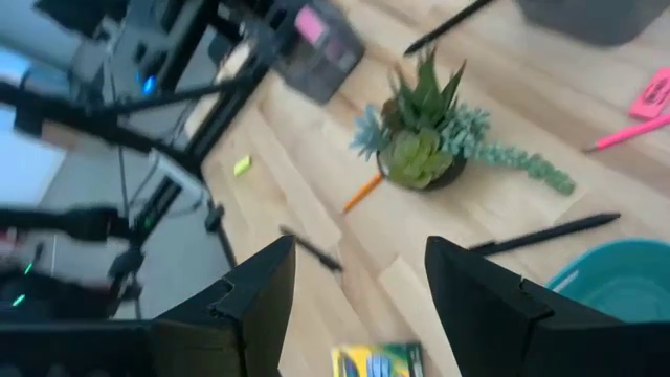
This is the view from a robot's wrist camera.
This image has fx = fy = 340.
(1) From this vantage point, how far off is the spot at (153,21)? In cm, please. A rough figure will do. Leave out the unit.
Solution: 106
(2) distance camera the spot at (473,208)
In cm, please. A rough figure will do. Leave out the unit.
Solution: 37
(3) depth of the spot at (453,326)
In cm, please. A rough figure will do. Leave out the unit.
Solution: 9
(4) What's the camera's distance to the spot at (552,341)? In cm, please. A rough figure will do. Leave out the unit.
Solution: 6
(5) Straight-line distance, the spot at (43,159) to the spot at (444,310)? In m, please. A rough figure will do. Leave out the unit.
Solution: 6.04
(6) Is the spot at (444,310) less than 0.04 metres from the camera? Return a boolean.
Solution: false
